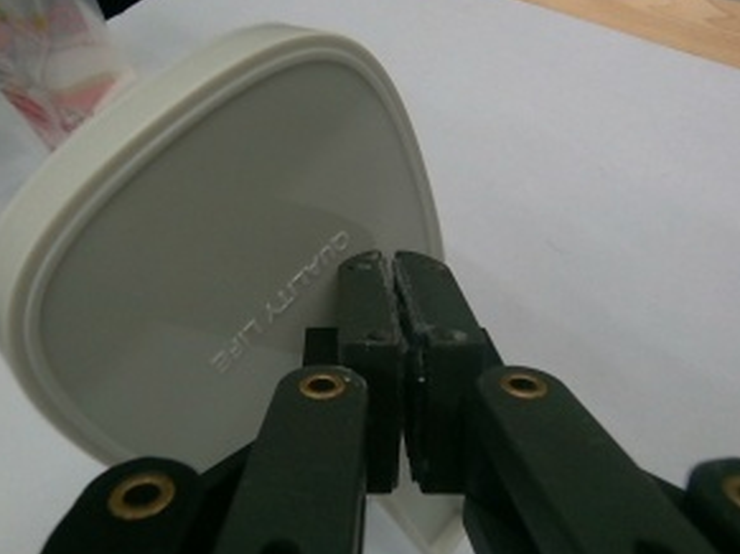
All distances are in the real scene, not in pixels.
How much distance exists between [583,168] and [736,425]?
0.455ft

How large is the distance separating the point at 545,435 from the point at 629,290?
0.198m

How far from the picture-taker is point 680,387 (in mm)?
212

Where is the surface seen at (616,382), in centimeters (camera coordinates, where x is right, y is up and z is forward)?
(9.5, -4.1, 21.8)

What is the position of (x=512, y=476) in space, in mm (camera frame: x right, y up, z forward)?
(16, -22, 63)

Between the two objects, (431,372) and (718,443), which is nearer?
(431,372)

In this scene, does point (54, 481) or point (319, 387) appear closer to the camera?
point (319, 387)

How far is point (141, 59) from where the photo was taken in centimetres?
45.3

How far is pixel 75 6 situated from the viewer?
0.894ft

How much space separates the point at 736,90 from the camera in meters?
0.295

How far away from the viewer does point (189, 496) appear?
0.055 metres

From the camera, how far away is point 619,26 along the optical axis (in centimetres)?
37.9

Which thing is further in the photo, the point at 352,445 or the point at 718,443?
the point at 718,443

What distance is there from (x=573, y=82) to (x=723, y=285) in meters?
0.152

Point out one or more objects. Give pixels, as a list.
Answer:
- lid [191, 222]

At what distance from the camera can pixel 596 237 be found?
25.9 cm

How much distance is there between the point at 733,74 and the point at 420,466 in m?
0.320

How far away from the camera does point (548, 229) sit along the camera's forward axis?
0.267 meters
